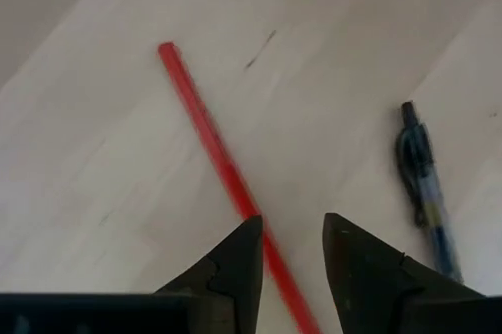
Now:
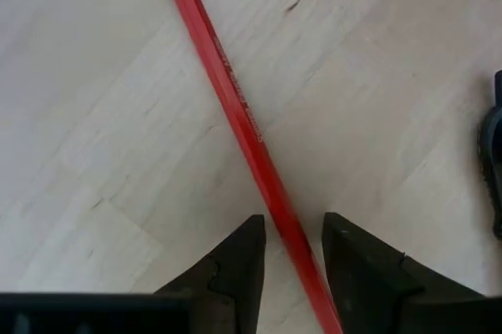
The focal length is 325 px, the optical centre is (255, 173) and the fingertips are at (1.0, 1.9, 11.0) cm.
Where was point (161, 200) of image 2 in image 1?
[154, 212]
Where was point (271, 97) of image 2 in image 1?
[236, 131]
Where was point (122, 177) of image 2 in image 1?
[123, 197]
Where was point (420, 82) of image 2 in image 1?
[349, 113]
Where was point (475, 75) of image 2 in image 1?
[387, 106]
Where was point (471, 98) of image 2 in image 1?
[386, 122]
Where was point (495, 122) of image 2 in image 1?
[404, 139]
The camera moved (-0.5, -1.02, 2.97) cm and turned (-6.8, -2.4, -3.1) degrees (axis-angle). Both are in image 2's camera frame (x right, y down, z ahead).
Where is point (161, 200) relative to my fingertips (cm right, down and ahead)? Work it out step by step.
Match in image 1: (154, 212)
Lens distortion: small
Without the rotation = (154, 212) rotated by (6.8, 2.4, 3.1) degrees = (168, 168)
Parallax in y = 168 - 200 = -32 px
Pixels from centre = 168 - 173 = -5 px
Depth = (focal length * move down - pixels from centre * move ahead) / parallax = (325 * (-1.02) - (-5) * 2.97) / (-32) = (-331.5 - (-14.85)) / (-32) = -316.65 / (-32) = 9.9 cm
Right of the camera = (x - centre x) * depth / focal length = (161 - 255) * 9.9 / 325 = -2.9 cm
Down from the camera = (y - centre y) * depth / focal length = (200 - 173) * 9.9 / 325 = 0.8 cm
Offset = (right, down, depth) - fingertips = (-2.9, 0.8, 9.9) - (1.0, 1.9, 11.0) = (-3.9, -1.1, -1.1) cm
Between the fingers? maybe
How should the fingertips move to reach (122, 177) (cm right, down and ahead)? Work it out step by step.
Match in image 1: (123, 197)
Lens distortion: small
Without the rotation = (123, 197) rotated by (6.8, 2.4, 3.1) degrees = (139, 152)
Parallax in y = 152 - 177 = -25 px
Pixels from centre = 152 - 173 = -21 px
Depth = (focal length * move down - pixels from centre * move ahead) / parallax = (325 * (-1.02) - (-21) * 2.97) / (-25) = (-331.5 - (-62.37)) / (-25) = -269.13 / (-25) = 10.8 cm
Right of the camera = (x - centre x) * depth / focal length = (122 - 255) * 10.8 / 325 = -4.4 cm
Down from the camera = (y - centre y) * depth / focal length = (177 - 173) * 10.8 / 325 = 0.1 cm
Offset = (right, down, depth) - fingertips = (-4.4, 0.1, 10.8) - (1.0, 1.9, 11.0) = (-5.4, -1.8, -0.2) cm
Between the fingers? no
